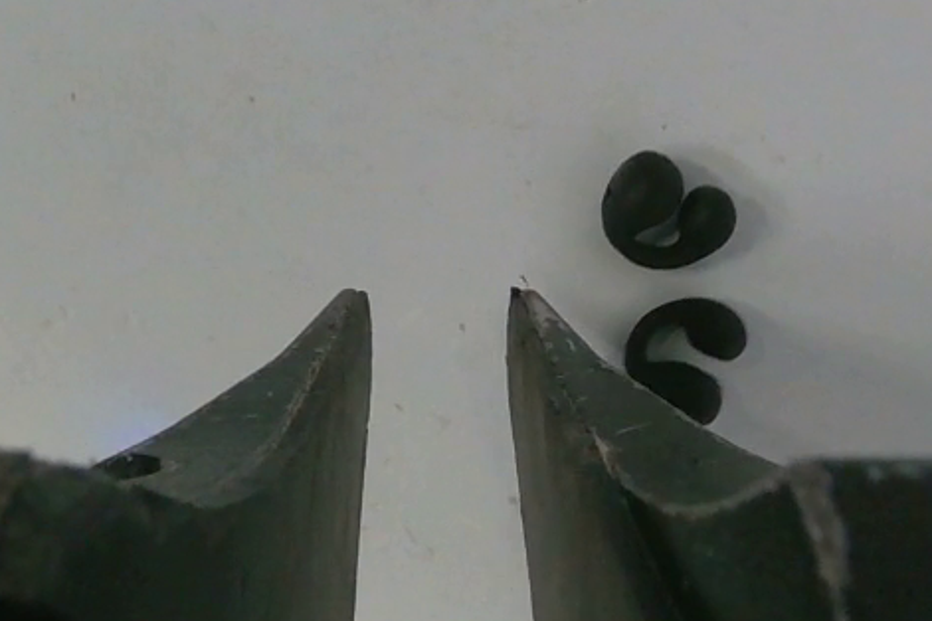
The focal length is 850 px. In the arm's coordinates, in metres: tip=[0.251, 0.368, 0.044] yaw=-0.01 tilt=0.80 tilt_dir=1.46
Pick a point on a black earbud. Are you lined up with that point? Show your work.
Black earbud: at (646, 202)
Where the gripper would land if lowered straight down: (422, 279)
Error right in the image ≈ 0.044 m
Error up in the image ≈ 0.017 m
Image right, in the arm's axes = (cos(yaw), sin(yaw)) = (cos(-0.01), sin(-0.01)) = (1.000, -0.010)
Image up, in the arm's axes = (-sin(yaw), cos(yaw)) = (0.010, 1.000)
Move = error right · image right + error up · image up = 0.044 · (1.000, -0.010) + 0.017 · (0.010, 1.000) = (0.044, 0.017) m
New position = tip + move = (0.251, 0.368) + (0.044, 0.017) = (0.295, 0.385) m
Length of the move = √(0.044² + 0.017²) = 0.047 m
Lined up (within 0.02 m)? 0.047 ≥ 0.02, so no
